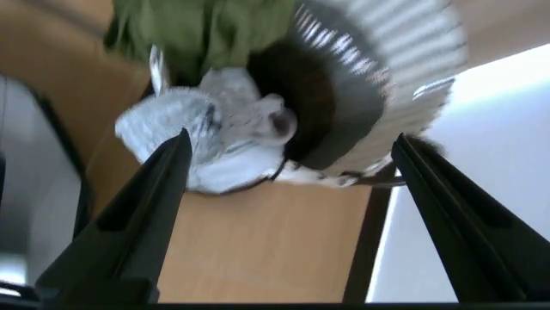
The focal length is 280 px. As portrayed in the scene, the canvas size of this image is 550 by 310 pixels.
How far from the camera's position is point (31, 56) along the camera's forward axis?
0.56 metres

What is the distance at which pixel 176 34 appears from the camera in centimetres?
27.3

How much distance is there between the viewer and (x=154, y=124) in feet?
0.79

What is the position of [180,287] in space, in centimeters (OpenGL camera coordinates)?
(-23.7, -33.2, -70.3)

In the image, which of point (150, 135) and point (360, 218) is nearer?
point (150, 135)

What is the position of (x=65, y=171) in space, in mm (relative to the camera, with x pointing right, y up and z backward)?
(-308, -22, -407)

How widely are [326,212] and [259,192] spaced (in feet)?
0.78

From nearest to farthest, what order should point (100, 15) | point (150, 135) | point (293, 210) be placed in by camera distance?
1. point (150, 135)
2. point (100, 15)
3. point (293, 210)

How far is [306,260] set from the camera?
847 millimetres

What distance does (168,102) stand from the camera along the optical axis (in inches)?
8.93

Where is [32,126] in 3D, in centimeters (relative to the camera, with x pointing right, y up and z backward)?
(-35.1, 4.5, -39.9)

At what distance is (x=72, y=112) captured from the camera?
59.9 centimetres

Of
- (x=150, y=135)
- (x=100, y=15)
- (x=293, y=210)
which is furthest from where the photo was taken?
(x=293, y=210)

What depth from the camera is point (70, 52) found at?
58.8 cm

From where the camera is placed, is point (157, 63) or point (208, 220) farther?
point (208, 220)

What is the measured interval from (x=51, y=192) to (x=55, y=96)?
11.58 inches

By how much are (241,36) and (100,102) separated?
47.6 centimetres

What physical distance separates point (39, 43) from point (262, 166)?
1.934ft

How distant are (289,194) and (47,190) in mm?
570

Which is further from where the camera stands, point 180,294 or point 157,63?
point 180,294

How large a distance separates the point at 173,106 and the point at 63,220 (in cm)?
32.0

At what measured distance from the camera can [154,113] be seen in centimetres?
23.4

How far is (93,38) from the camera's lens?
601mm
